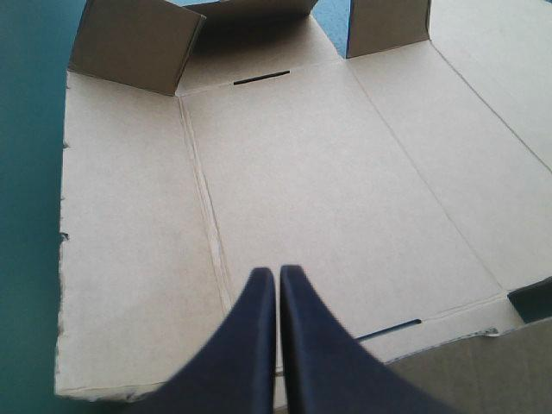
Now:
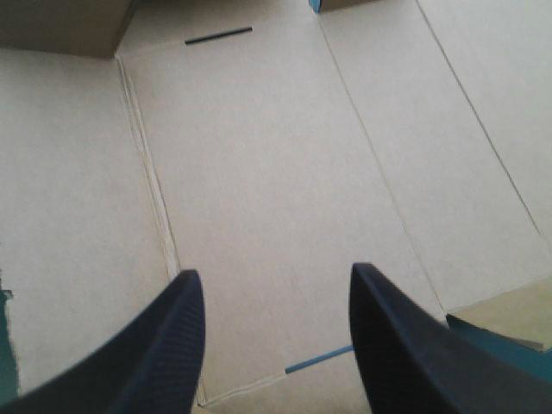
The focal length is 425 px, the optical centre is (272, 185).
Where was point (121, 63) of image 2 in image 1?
[180, 99]
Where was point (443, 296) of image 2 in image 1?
[500, 276]
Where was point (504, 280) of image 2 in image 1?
out of view
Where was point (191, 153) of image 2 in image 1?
[236, 159]
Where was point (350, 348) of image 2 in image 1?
[402, 326]
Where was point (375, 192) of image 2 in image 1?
[413, 185]
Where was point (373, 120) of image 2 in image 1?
[404, 129]
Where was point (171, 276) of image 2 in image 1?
[213, 253]
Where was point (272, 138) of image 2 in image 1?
[310, 146]
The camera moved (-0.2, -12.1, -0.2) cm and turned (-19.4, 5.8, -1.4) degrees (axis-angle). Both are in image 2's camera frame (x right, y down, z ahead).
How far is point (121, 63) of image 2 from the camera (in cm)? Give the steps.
Match in image 1: (180, 99)
Lens distortion: small
With the camera's turn undone = (180, 99) rotated by (19.4, -5.8, 1.4) degrees = (121, -78)
Parallax in y = -78 - 63 = -141 px
Pixels from centre = -78 - 185 = -263 px
Depth = (focal length * move down - pixels from centre * move ahead) / parallax = (425 * (-12.1) - (-263) * (-0.2)) / (-141) = (-5142.5 - 52.6) / (-141) = -5195.1 / (-141) = 36.8 cm
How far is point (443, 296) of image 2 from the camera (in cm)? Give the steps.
Match in image 1: (500, 276)
Lens distortion: small
With the camera's turn undone = (500, 276) rotated by (19.4, -5.8, 1.4) degrees = (444, 134)
Parallax in y = 134 - 296 = -162 px
Pixels from centre = 134 - 185 = -51 px
Depth = (focal length * move down - pixels from centre * move ahead) / parallax = (425 * (-12.1) - (-51) * (-0.2)) / (-162) = (-5142.5 - 10.2) / (-162) = -5152.7 / (-162) = 31.8 cm
